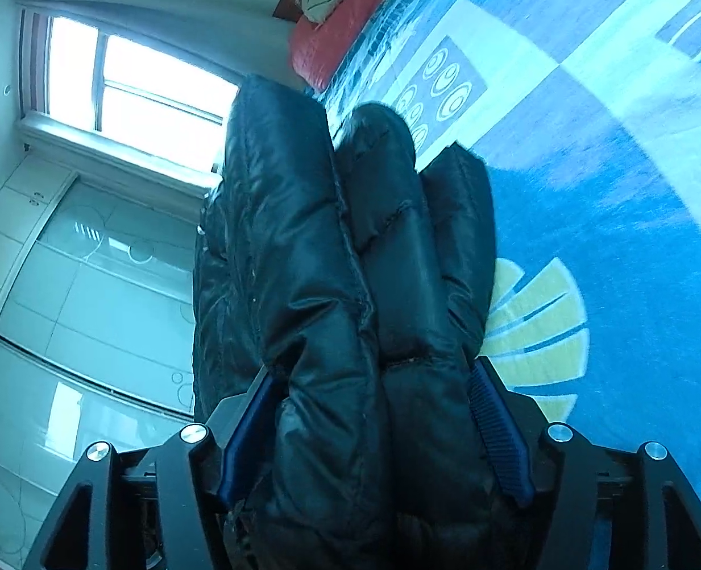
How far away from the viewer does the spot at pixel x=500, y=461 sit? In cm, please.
7.6 centimeters
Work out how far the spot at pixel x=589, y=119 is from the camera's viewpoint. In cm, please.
10.5 centimeters
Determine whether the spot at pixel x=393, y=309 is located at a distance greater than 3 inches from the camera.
yes
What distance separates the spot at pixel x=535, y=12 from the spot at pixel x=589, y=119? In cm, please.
11.8 centimeters
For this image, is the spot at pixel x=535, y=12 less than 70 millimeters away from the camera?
no
